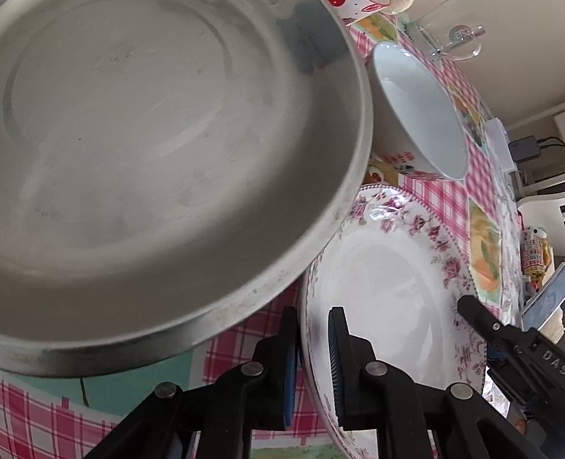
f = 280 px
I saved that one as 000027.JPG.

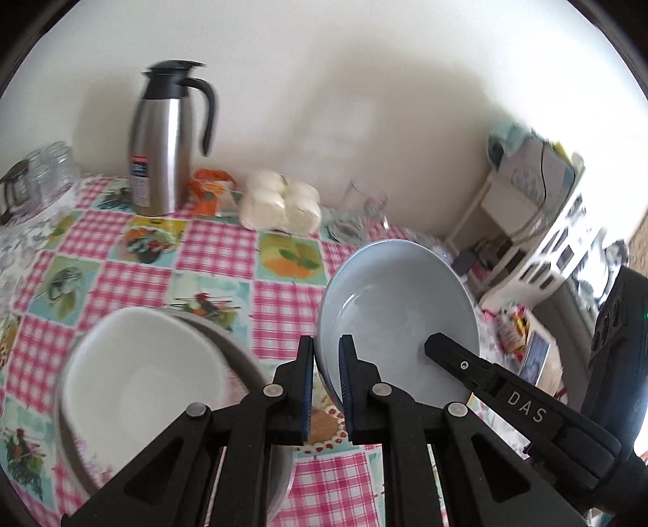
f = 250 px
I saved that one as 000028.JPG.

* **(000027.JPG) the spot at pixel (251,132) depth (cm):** 12.3
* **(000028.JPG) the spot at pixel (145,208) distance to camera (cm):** 35.0
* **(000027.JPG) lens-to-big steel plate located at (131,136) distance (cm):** 9.0
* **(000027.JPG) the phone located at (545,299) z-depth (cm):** 31.4
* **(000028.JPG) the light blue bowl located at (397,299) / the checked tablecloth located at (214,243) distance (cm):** 31.2
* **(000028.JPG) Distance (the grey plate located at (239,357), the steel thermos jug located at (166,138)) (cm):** 34.7
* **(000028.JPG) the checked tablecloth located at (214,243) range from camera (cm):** 37.5
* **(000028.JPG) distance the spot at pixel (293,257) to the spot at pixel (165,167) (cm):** 27.4
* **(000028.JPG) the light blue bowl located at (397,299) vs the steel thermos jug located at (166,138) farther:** steel thermos jug
